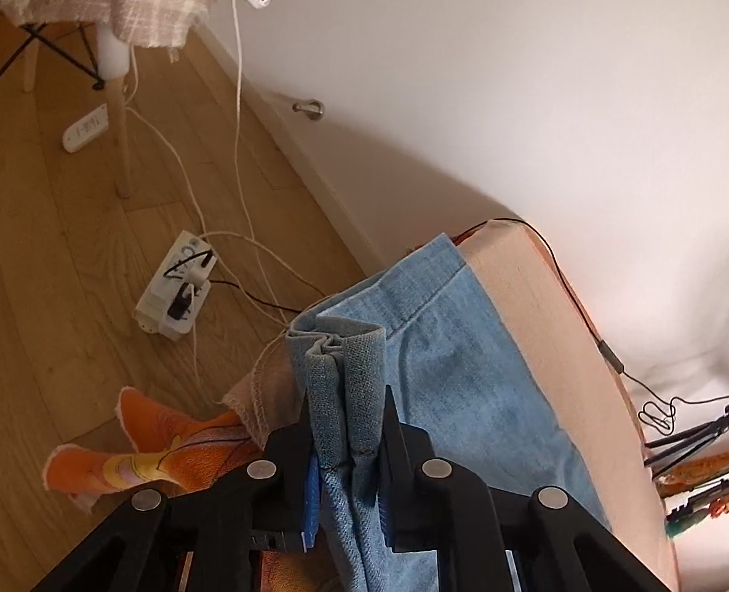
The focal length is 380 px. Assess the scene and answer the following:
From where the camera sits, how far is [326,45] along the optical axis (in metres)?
0.697

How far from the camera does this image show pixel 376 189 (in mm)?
759

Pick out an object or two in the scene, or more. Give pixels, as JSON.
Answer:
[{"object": "wooden floor", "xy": [18, 259]}]

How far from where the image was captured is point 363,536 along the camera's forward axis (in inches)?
3.75

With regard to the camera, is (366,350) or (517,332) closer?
(366,350)

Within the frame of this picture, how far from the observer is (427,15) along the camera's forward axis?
0.568 m

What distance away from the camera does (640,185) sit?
483 mm

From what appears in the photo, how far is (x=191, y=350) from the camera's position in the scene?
47.5 centimetres

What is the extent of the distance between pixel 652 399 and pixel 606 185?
1.349ft

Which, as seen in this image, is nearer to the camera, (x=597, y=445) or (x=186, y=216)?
(x=597, y=445)

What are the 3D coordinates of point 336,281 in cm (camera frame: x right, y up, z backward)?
(-5.5, 2.8, -74.8)

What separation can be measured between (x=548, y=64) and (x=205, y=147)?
2.178 feet

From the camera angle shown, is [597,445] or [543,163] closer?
[597,445]

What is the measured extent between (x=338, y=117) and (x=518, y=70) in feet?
1.271

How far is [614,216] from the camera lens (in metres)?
0.527

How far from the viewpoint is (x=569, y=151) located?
53.7 centimetres

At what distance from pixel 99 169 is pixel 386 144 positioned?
1.760 ft

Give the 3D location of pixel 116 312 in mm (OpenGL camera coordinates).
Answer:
(-327, -21, -425)
